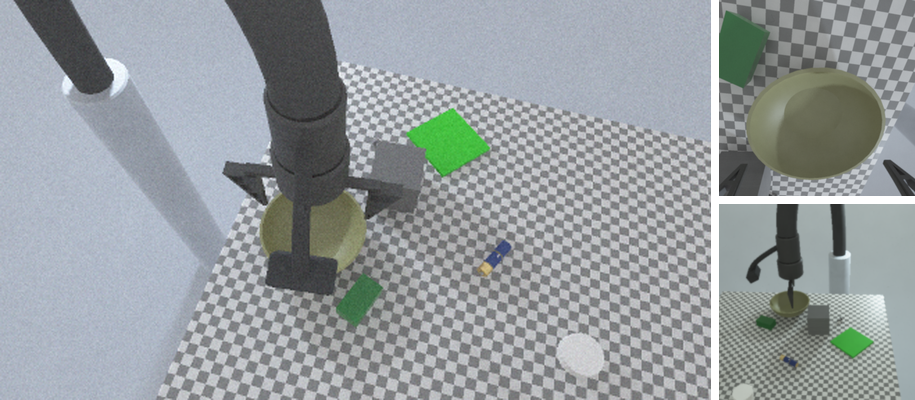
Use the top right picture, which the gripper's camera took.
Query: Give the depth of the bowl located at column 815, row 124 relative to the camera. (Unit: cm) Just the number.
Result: 15.9
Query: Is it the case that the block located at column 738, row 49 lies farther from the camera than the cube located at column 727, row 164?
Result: No
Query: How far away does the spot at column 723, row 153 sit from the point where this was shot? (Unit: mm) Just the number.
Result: 164
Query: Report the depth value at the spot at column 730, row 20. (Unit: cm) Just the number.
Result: 9.2
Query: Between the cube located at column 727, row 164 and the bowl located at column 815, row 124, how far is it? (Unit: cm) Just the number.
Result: 11.2
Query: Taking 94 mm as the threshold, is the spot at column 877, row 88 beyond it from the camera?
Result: Yes
